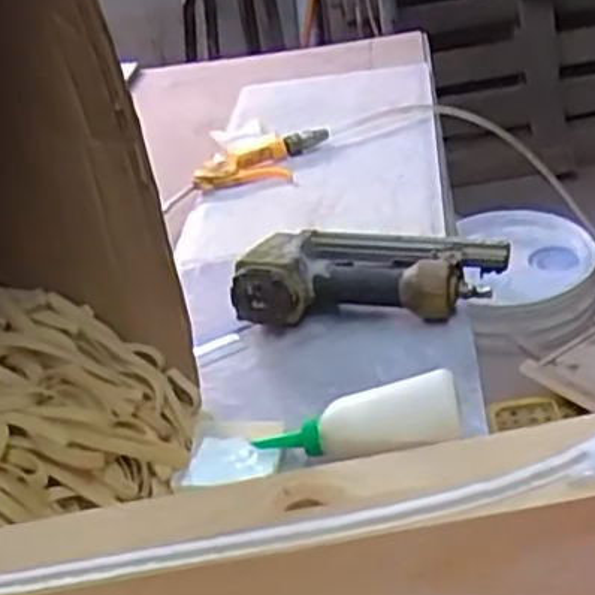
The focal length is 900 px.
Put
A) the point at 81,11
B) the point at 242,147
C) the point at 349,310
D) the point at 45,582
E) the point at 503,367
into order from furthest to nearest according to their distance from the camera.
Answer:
the point at 503,367 > the point at 242,147 > the point at 349,310 > the point at 81,11 > the point at 45,582

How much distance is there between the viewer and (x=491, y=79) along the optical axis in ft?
8.03

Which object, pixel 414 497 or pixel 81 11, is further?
pixel 81 11

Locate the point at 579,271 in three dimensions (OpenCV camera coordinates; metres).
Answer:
(0.443, -0.041, 1.392)

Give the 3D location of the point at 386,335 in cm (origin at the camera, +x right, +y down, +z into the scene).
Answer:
(7.9, 3.4, 79.6)

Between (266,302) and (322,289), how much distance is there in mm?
51

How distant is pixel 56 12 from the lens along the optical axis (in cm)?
59.7

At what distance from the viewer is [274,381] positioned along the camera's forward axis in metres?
0.75

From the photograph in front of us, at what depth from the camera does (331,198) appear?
105.2 cm

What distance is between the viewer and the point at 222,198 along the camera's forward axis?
3.580ft

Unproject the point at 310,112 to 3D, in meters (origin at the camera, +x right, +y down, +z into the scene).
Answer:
(0.019, -0.261, 1.303)

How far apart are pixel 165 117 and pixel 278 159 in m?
0.34

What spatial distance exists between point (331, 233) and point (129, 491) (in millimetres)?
371

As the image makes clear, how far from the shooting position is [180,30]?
2.67 metres

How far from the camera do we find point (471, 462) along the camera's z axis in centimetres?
28.2

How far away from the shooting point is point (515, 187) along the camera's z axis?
244.1 centimetres

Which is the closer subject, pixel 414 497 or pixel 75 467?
pixel 414 497

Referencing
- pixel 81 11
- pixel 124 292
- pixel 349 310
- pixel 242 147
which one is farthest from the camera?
pixel 242 147

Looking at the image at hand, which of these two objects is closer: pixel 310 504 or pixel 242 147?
pixel 310 504

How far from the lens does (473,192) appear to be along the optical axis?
7.802 feet

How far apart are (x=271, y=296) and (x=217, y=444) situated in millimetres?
163

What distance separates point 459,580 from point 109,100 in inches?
17.31

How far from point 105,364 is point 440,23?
1943 millimetres
